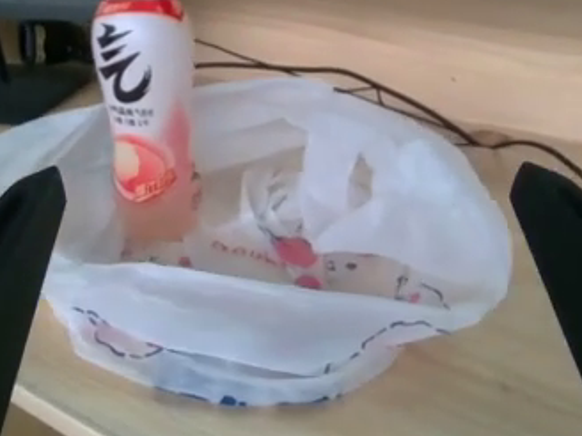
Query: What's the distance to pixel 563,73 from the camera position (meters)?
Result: I'd estimate 0.581 m.
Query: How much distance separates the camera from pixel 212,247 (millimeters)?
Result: 425 mm, roughly.
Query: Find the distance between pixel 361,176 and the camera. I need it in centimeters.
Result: About 36.2 cm from the camera.
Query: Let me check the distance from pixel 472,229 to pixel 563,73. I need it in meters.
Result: Roughly 0.351 m in a straight line.
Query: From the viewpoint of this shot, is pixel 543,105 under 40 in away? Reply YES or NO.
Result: YES.
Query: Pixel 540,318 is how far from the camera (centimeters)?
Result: Estimated at 36.8 cm.
